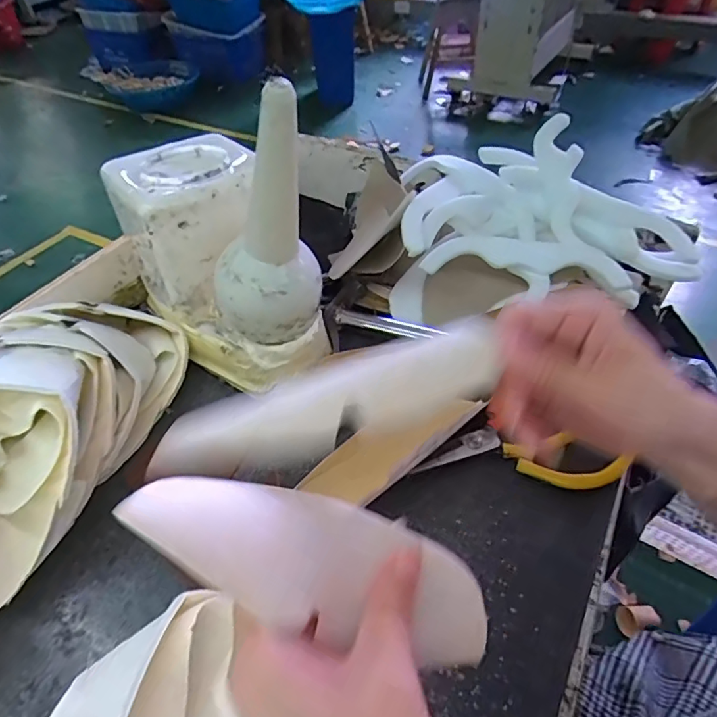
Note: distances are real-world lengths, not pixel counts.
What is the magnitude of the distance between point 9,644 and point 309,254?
351 mm

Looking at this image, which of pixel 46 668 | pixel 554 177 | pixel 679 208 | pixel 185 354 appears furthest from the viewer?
pixel 679 208

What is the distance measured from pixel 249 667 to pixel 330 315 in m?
0.388

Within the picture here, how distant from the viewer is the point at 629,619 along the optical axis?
3.335 ft

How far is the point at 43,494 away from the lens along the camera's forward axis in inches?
14.38

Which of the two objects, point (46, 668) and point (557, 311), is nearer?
point (557, 311)

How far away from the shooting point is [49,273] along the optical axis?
2.083 m

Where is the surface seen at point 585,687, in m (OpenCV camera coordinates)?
(0.177, 0.256, 0.400)

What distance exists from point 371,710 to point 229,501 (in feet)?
0.294

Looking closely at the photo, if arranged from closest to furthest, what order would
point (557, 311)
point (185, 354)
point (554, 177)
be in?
point (557, 311)
point (185, 354)
point (554, 177)

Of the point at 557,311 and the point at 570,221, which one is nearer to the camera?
the point at 557,311

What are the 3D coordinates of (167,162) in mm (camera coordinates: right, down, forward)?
(-192, -197, 517)

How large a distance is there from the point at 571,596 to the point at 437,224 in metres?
0.334

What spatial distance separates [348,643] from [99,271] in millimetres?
496

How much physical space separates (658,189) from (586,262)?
6.420 feet

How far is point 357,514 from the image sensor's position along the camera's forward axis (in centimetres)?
23.1

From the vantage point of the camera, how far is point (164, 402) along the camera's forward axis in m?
0.467

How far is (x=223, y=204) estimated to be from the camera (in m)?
0.450

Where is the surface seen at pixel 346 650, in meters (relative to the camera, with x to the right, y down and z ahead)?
(-0.005, 0.110, 0.195)

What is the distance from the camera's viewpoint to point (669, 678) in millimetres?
418

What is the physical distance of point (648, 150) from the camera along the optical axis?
2.237 m

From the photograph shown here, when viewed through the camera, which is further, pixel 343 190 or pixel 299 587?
pixel 343 190

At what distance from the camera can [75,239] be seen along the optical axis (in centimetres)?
225.5
